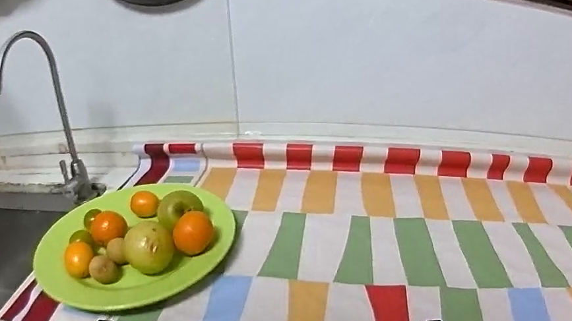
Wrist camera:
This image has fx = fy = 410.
For this image, determine the depth of the green plate. A rough figure will do.

35 centimetres

What gripper opening do I need for the large orange at (191, 235)? A rough figure will do.

4 centimetres

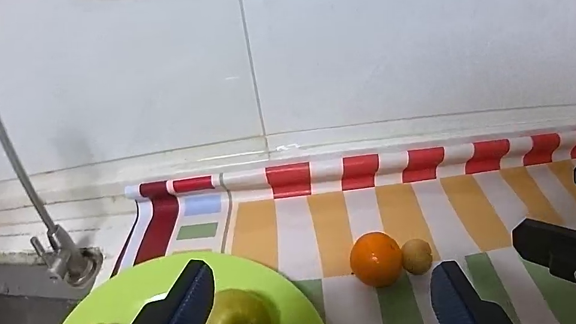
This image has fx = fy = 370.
For this image, determine the depth of the green apple at (238, 318). A rough figure will do.

21 centimetres

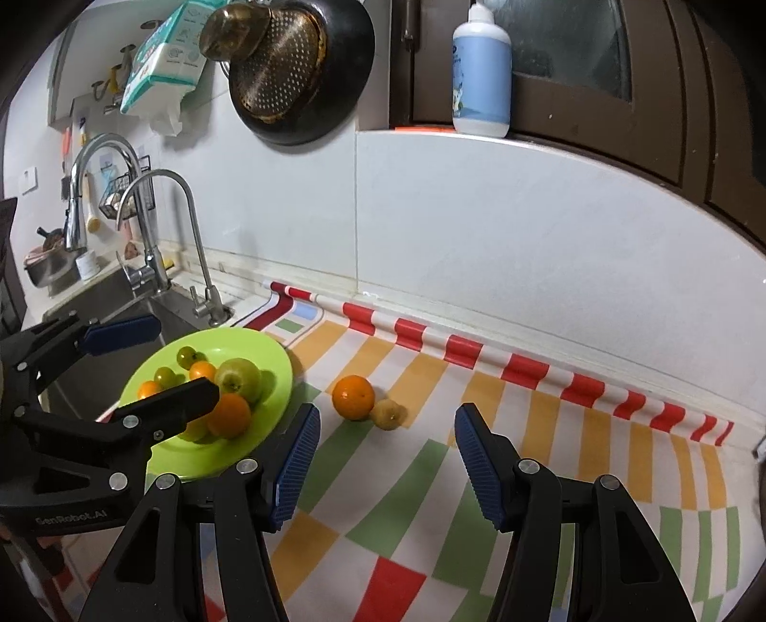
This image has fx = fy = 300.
For this image, determine the depth of the plate. A rough figure will do.

20 centimetres

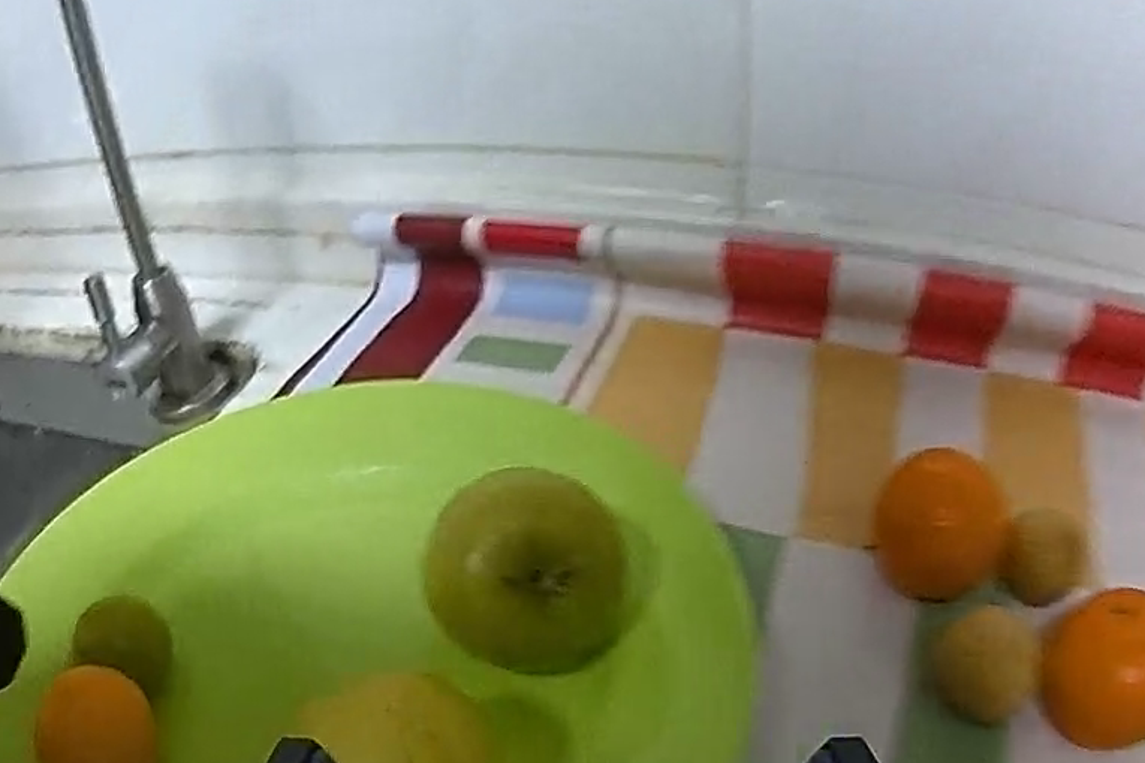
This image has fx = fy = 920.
For this image, determine the depth of the small orange at (1118, 666). A rough figure will do.

19 centimetres

